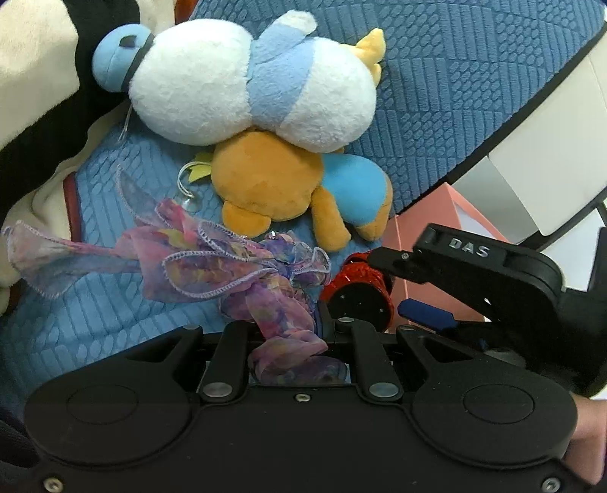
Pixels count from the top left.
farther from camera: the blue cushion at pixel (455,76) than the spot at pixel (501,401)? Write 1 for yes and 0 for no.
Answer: 1
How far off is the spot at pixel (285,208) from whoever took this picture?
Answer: 27.0 centimetres.
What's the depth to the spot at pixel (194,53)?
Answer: 17.3 centimetres.
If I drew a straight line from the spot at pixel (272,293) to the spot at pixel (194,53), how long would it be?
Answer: 19.5 centimetres.
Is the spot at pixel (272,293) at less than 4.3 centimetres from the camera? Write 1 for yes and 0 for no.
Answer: 0
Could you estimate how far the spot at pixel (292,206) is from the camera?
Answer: 27.2 centimetres.
